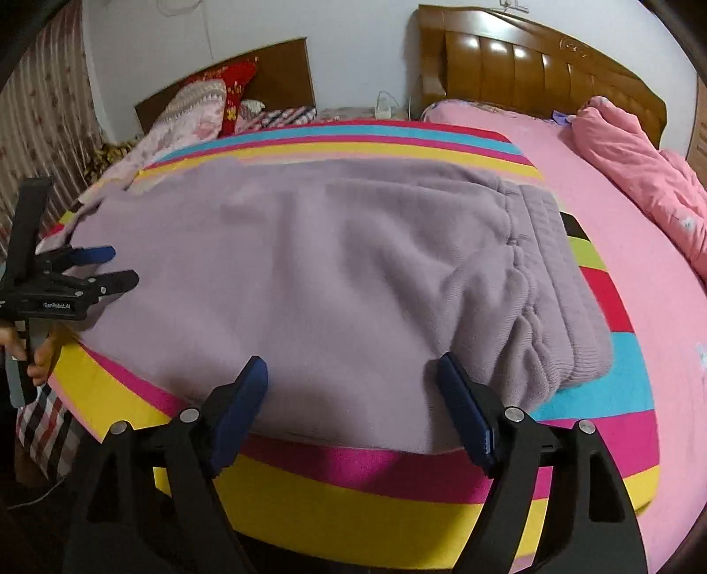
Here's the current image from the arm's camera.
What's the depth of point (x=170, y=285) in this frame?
175 mm.
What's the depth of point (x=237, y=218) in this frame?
221 mm.
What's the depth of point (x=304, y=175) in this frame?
250 mm.
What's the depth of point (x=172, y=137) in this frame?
986 mm.
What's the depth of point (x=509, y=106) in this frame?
967 mm.
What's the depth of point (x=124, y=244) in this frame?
232 mm.
